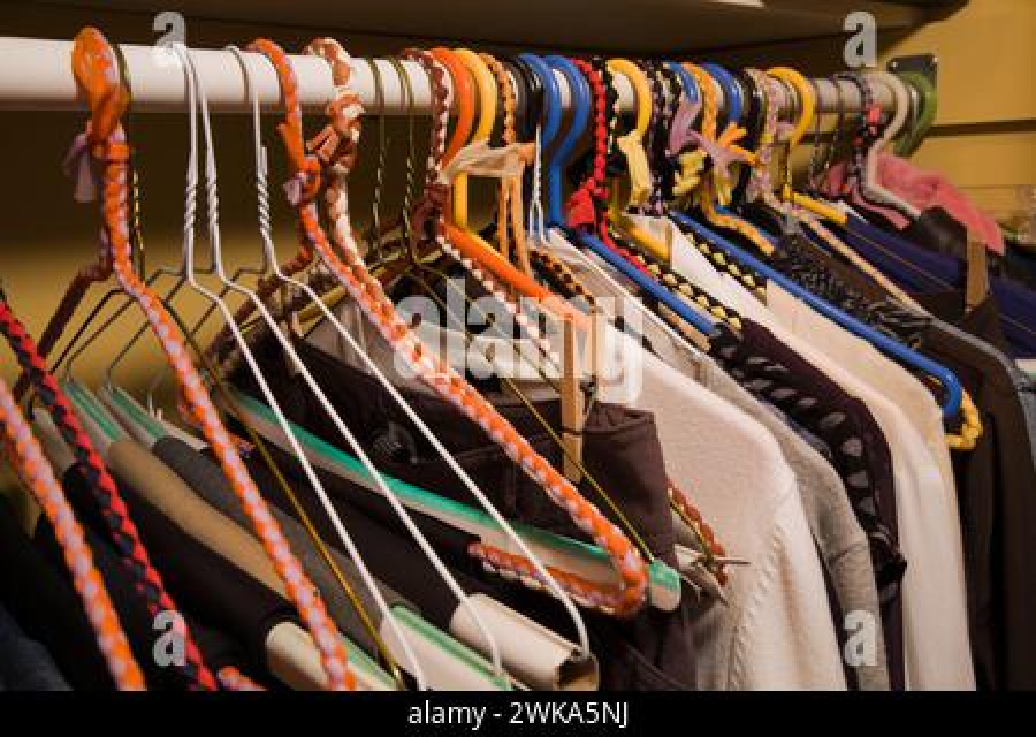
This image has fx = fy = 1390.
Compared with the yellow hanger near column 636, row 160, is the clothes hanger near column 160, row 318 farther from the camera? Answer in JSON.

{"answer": false}

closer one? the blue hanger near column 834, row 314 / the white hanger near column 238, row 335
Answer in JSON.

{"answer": "white hanger"}

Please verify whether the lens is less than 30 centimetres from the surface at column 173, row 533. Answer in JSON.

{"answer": false}

